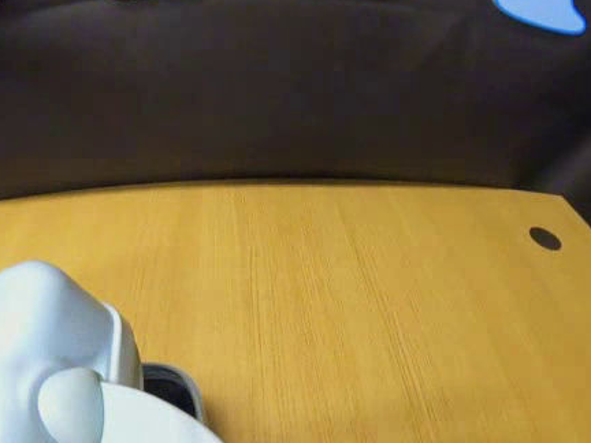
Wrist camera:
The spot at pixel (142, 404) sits 125 millimetres from the camera.
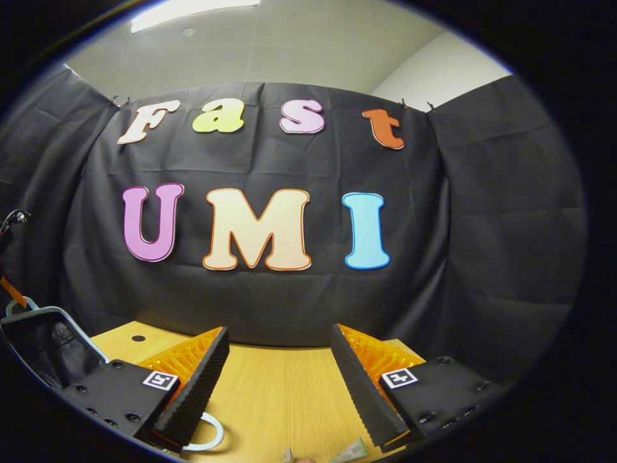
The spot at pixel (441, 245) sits 778 millimetres from the camera.
